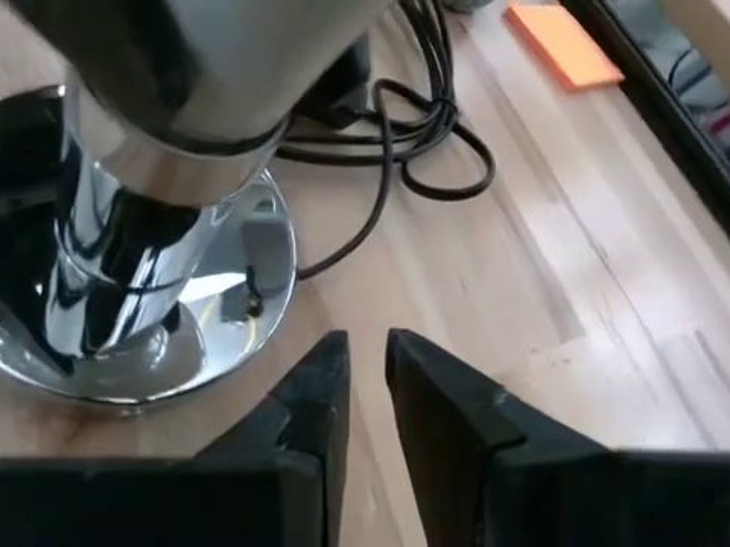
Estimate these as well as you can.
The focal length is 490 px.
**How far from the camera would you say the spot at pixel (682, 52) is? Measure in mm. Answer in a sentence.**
Relative to the camera, the spot at pixel (682, 52) sits at a depth of 407 mm.

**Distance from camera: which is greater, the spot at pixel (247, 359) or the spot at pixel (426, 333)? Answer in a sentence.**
Of the spot at pixel (247, 359) and the spot at pixel (426, 333), the camera is farther from the spot at pixel (426, 333).

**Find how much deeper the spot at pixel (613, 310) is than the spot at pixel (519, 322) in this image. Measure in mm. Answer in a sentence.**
Compared with the spot at pixel (519, 322), the spot at pixel (613, 310) is farther from the lens by 33 mm.

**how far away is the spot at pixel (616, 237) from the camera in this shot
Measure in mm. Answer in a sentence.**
Seen from the camera, the spot at pixel (616, 237) lies at a depth of 281 mm.

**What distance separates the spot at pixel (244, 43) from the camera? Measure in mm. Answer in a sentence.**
Along the camera's viewing axis, the spot at pixel (244, 43) is 69 mm out.

